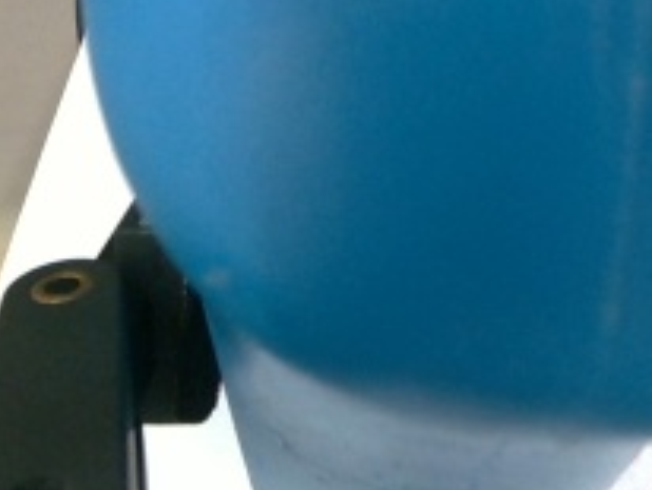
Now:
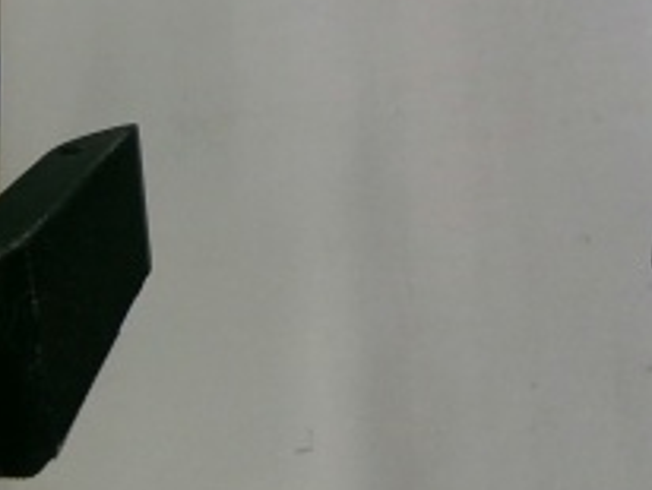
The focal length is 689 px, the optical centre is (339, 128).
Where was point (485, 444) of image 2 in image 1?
out of view
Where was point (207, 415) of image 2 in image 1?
out of view
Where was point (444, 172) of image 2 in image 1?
out of view
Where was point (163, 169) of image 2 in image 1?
out of view
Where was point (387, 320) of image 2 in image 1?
out of view
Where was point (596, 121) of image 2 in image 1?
out of view
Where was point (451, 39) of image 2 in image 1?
out of view
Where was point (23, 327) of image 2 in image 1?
on the gripper
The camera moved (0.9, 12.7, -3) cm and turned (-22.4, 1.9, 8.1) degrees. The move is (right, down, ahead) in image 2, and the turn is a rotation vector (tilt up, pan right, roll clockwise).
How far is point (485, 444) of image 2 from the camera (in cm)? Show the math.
Same point in image 1: out of view, so can't triangulate
Estimated depth ≈ 21.6 cm
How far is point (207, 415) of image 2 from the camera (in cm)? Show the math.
Same point in image 1: out of view, so can't triangulate
Estimated depth ≈ 21.9 cm
